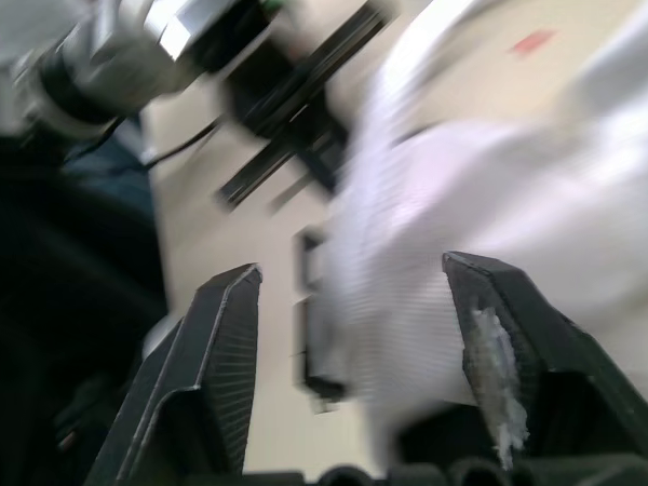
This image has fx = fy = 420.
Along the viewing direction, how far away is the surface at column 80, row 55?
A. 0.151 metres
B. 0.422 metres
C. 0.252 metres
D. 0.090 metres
C. 0.252 metres
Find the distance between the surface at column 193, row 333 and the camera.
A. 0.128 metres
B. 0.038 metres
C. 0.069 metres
C. 0.069 metres
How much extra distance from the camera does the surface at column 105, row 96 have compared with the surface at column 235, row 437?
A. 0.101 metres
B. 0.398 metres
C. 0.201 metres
C. 0.201 metres
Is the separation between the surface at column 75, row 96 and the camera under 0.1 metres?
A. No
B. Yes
A. No
